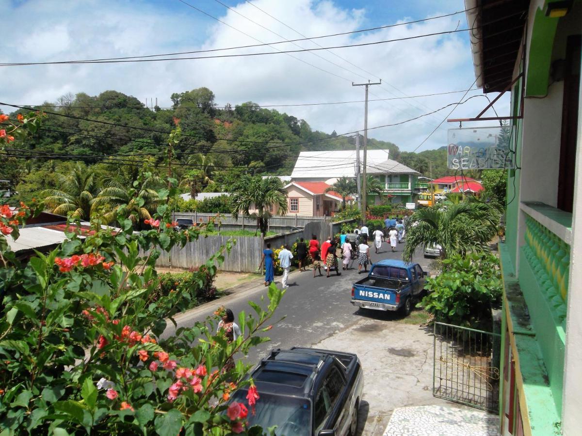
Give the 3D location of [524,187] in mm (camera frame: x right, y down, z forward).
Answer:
(2269, -295, 4289)

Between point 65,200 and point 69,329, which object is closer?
point 69,329

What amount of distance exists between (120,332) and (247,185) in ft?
65.6

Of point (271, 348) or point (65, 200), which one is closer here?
point (271, 348)

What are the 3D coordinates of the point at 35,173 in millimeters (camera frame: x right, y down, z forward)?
(-18403, -3192, 31688)

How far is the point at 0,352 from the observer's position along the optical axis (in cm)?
216

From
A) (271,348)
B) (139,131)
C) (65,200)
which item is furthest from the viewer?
(139,131)

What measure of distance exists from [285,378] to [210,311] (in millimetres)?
7575

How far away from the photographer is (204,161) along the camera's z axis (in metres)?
46.6

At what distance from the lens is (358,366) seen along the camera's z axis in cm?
707

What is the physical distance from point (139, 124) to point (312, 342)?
39.9 metres

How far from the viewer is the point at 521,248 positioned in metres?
4.61

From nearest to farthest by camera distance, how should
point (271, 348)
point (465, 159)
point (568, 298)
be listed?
point (568, 298), point (465, 159), point (271, 348)

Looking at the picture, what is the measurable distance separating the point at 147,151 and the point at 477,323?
3224cm

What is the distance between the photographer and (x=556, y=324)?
82.0 inches

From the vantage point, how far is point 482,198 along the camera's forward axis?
59.1 ft

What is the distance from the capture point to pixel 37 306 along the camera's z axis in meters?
2.31

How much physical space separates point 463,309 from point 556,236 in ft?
24.4

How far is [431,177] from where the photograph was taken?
77.6 metres

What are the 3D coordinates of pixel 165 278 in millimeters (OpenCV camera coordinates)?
(-3815, 1838, 13406)

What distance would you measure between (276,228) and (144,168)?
76.9 ft

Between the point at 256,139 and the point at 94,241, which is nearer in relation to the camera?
the point at 94,241

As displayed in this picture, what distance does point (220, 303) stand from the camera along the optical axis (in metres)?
14.1
